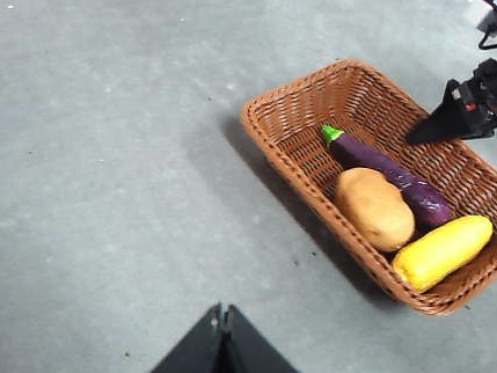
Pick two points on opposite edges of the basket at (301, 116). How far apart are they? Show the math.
True size ≈ 28.6 cm
Edge pixels: (294, 81), (493, 280)
Size in pixels = sqrt((493 - 294)^2 + (280 - 81)^2) = 281 px
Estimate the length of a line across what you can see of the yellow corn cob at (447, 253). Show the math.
True size ≈ 4.3 cm
Edge pixels: (431, 230), (458, 268)
Size in pixels = sqrt((458 - 431)^2 + (268 - 230)^2) = 47 px
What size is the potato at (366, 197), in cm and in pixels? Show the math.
True size ≈ 9.8 cm
Edge pixels: (344, 170), (405, 244)
Size in pixels = sqrt((405 - 344)^2 + (244 - 170)^2) = 96 px
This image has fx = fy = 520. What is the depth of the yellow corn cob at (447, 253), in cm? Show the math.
Depth = focal length * true size / size in pixels = 520 * 4.3 / 47 = 47.6 cm
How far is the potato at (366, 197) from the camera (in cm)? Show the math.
Depth = focal length * true size / size in pixels = 520 * 9.8 / 96 = 53.1 cm
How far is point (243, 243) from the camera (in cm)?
53.1
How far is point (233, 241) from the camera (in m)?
0.530
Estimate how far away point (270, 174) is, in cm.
59.4
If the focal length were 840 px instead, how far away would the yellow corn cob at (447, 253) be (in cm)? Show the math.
Depth = focal length * true size / size in pixels = 840 * 4.3 / 47 = 76.9 cm
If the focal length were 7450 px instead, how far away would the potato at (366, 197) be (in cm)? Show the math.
Depth = focal length * true size / size in pixels = 7450 * 9.8 / 96 = 760.5 cm
